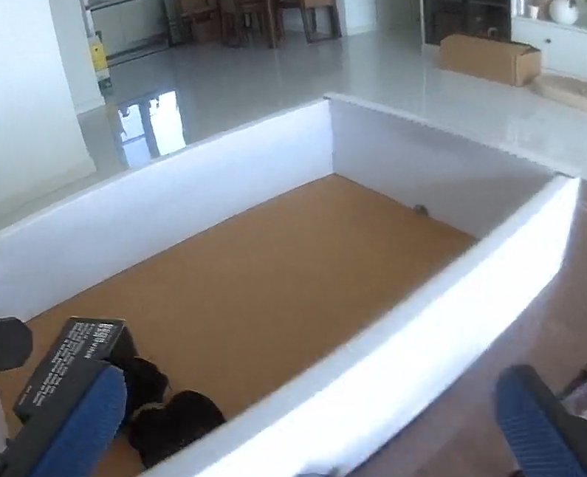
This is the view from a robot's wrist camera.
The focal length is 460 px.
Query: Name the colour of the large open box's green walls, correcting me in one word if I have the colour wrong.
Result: White
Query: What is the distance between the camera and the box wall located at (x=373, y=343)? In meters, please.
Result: 0.20
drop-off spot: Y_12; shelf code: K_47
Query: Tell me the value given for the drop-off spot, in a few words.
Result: Y_12
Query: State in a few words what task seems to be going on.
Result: Possibly picking items from a large box.
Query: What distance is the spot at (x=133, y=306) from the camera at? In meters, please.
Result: 0.40
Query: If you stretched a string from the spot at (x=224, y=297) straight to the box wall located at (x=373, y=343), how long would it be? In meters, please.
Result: 0.22
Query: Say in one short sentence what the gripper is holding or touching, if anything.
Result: The gripper doesn't appear to be holding anything.
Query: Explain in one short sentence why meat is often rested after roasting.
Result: Resting lets the juices settle so the meat stays moist when it's cut.
